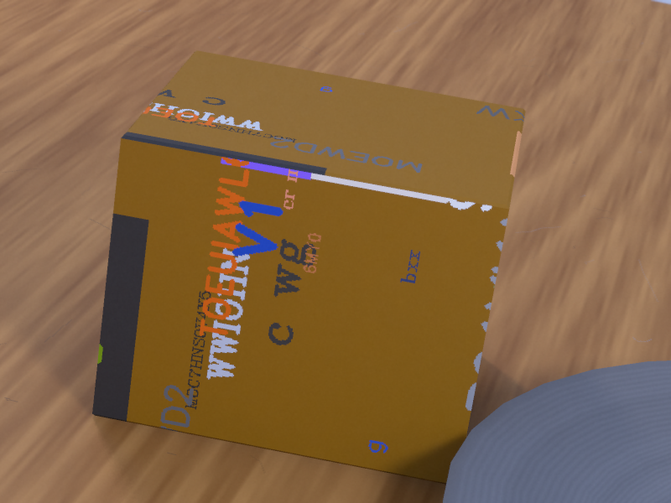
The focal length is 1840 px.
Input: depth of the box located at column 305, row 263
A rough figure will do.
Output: approximately 20 inches
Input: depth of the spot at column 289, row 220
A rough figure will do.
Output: approximately 20 inches
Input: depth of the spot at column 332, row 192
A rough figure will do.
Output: approximately 19 inches
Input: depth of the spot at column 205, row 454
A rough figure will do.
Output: approximately 20 inches
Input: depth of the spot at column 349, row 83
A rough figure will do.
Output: approximately 23 inches
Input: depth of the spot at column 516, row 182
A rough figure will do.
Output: approximately 30 inches
